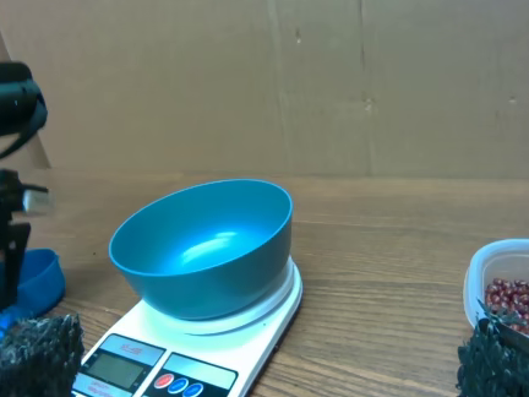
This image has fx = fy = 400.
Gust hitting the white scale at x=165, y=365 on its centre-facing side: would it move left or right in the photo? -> left
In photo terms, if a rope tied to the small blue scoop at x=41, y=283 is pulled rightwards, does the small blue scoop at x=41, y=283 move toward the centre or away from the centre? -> toward the centre
